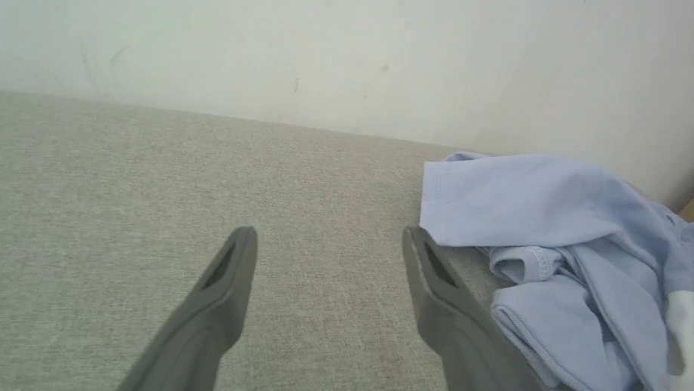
The depth gap between the point at (239,257) and the farther point at (210,143) is 22.4 centimeters.
The depth gap between the point at (365,11) and the farther point at (617,147) is 29.4 centimeters.
The depth gap between the point at (411,339) and the farther point at (206,44) is 26.2 centimeters.
The distance between the camera and the point at (7,277) comes out to 16.5 centimeters.
Measured point to point, the point at (239,257) and the point at (210,143) are 24.9 centimeters apart.
